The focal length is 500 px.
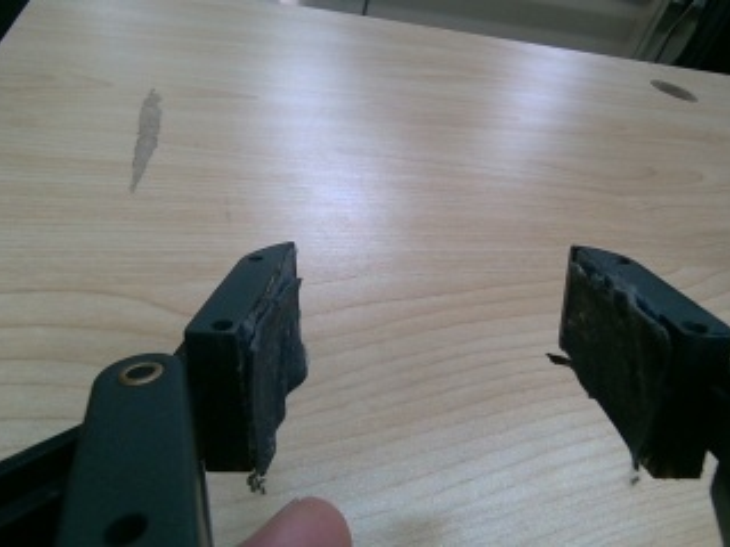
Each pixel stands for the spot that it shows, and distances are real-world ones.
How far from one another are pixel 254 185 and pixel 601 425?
16.1 cm

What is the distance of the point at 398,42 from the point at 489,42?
0.387 ft

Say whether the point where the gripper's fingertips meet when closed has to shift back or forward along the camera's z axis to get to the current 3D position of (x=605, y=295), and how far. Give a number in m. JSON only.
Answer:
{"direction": "back", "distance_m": 0.025}

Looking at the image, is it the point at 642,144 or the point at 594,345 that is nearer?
the point at 594,345

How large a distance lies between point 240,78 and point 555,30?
5.527 feet

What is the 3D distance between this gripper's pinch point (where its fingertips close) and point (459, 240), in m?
0.109

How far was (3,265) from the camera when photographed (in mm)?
157

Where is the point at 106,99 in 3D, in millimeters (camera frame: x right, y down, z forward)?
(-125, -84, 243)

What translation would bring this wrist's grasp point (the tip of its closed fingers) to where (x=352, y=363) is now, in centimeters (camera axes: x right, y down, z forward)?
(-1.8, 2.6, 4.4)

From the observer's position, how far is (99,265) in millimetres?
164

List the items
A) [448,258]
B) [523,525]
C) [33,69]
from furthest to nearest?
[33,69], [448,258], [523,525]

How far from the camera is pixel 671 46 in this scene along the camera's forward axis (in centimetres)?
159.6

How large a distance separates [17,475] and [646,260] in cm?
25.0

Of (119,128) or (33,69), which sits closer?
(119,128)

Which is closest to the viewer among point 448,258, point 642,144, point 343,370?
point 343,370

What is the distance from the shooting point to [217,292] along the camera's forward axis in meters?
0.083

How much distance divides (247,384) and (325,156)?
187 mm

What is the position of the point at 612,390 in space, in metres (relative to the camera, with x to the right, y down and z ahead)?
(0.043, 0.021, 0.085)

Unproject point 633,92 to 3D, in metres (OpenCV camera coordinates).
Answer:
(0.251, -0.170, 0.451)

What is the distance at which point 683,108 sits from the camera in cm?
44.8

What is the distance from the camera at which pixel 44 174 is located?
0.192 meters

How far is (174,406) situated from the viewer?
0.062 meters

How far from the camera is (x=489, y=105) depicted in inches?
13.59

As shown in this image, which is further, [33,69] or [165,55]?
[165,55]

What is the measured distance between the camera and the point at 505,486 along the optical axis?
5.25 inches

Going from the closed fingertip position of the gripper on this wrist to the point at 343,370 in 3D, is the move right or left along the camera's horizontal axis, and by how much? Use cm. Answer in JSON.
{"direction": "left", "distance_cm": 2.1}
